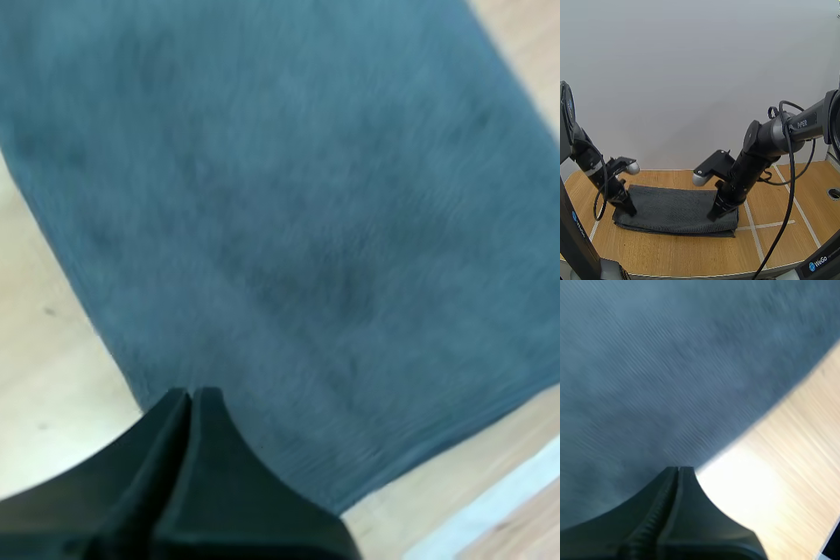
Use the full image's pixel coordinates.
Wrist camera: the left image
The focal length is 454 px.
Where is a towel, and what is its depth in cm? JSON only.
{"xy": [313, 209], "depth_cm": 17.6}
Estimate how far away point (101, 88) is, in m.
0.184
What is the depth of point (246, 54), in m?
0.182
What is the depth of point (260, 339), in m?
0.166
